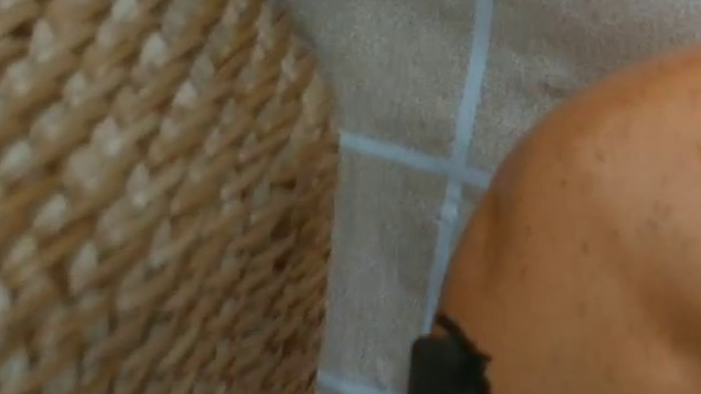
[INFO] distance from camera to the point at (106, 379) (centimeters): 13.4
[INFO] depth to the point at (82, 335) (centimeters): 12.8
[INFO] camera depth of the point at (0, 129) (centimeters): 12.4
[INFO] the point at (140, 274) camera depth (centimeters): 13.8
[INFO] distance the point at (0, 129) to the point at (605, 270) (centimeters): 6.9
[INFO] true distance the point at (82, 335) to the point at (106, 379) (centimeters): 0.8
